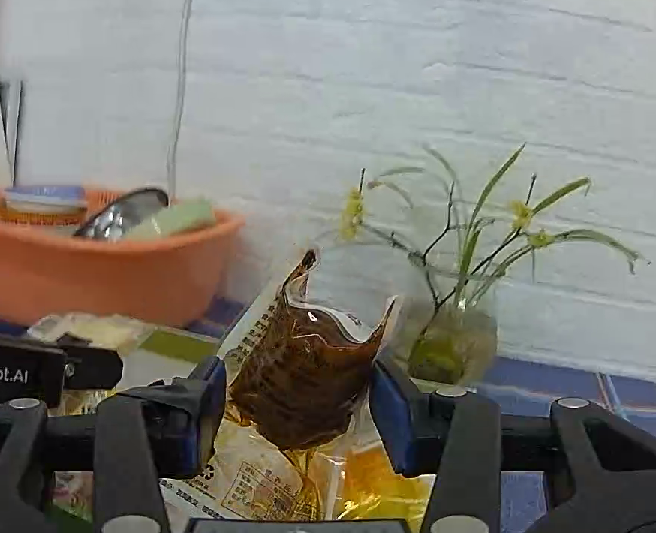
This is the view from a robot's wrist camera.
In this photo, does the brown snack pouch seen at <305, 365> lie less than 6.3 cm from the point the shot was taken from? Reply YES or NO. NO
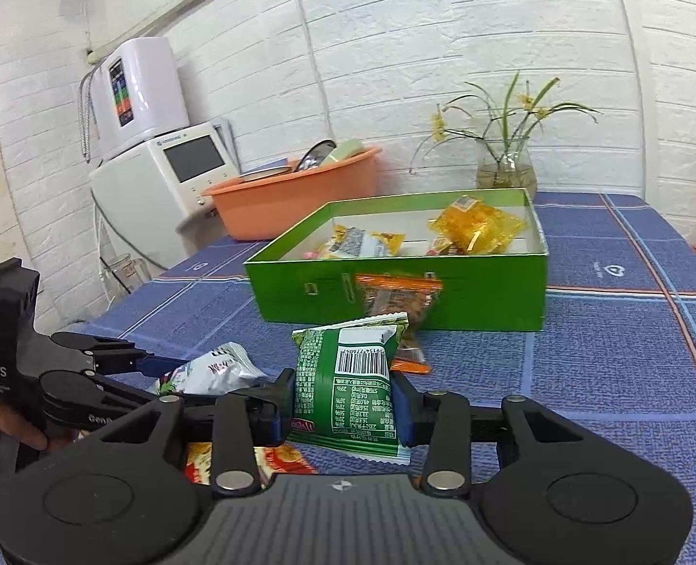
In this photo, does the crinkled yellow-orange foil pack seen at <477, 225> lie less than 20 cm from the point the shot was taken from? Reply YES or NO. NO
